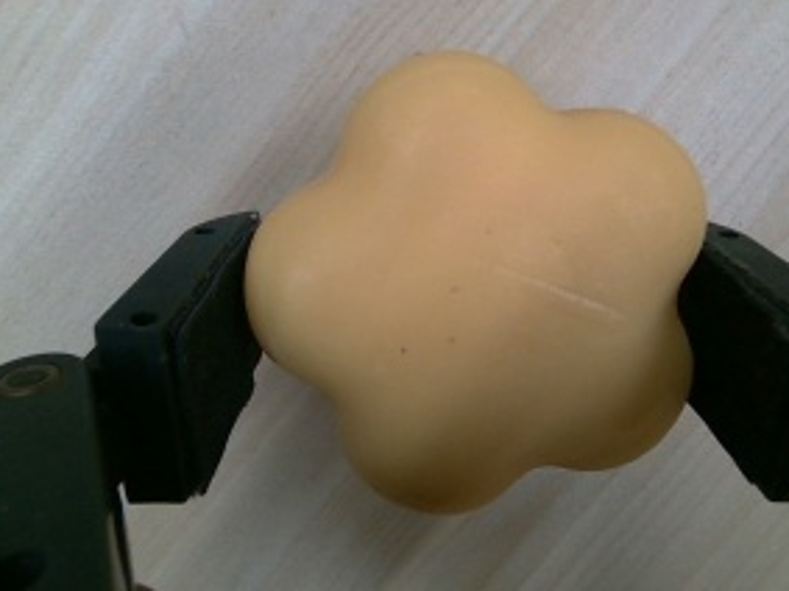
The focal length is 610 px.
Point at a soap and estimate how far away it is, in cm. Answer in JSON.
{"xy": [466, 266], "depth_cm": 7.7}
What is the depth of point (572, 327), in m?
0.080
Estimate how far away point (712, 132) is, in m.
0.128
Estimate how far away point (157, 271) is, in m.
0.080
